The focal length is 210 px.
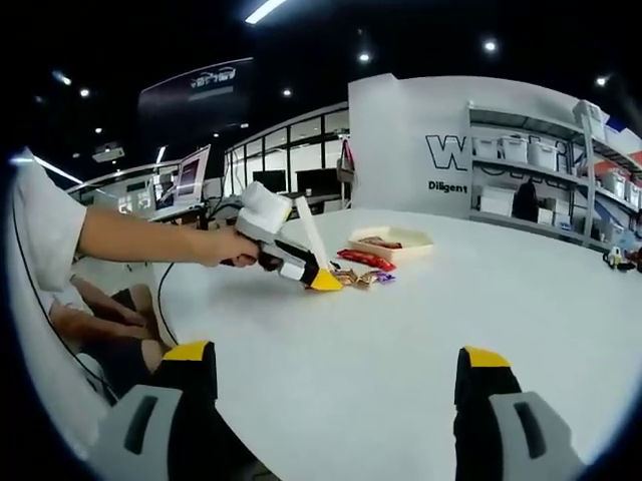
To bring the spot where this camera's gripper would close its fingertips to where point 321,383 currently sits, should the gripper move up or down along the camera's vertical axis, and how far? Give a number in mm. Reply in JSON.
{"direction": "down", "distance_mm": 60}

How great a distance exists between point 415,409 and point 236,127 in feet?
3.10

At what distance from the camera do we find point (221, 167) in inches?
89.32

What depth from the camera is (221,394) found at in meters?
0.14

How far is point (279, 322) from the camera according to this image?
24.9 cm

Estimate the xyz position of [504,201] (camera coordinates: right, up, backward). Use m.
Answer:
(1.702, 0.505, -1.554)

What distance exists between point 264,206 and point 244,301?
0.473 feet

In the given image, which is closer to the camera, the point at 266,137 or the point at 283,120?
the point at 283,120

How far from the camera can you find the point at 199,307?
0.27 m

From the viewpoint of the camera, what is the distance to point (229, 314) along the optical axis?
260mm

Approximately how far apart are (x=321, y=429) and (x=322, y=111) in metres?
4.28

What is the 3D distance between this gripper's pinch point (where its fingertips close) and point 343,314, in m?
0.14

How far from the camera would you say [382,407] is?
0.13 meters

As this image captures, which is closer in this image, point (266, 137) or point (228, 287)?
point (228, 287)

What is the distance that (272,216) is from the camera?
0.28 m

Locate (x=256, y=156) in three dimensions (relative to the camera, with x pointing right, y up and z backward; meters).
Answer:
(-1.857, 2.325, -4.518)

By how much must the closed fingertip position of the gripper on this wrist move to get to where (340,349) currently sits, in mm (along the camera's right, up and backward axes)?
(-3, -45, -76)

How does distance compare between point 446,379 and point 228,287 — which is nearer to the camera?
point 446,379

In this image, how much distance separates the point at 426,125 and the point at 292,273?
284.7 cm

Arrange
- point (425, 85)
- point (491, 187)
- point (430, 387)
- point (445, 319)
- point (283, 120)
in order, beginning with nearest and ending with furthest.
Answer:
point (430, 387) → point (445, 319) → point (491, 187) → point (425, 85) → point (283, 120)

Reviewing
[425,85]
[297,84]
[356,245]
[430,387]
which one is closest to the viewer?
[430,387]

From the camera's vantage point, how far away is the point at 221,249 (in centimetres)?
27.4

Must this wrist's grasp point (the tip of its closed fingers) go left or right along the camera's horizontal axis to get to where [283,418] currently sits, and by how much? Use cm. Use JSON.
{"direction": "left", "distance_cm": 5.0}

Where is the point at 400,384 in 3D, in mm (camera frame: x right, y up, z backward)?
(59, -116, -153)

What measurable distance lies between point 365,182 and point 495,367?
9.671 feet

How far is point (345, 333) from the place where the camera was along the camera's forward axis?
22.8cm

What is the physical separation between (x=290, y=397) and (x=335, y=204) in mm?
2688
